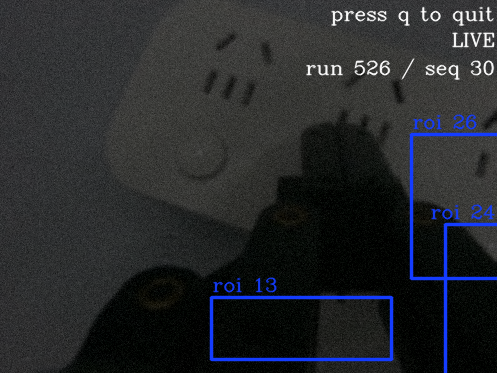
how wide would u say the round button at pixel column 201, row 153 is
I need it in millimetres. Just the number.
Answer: 14
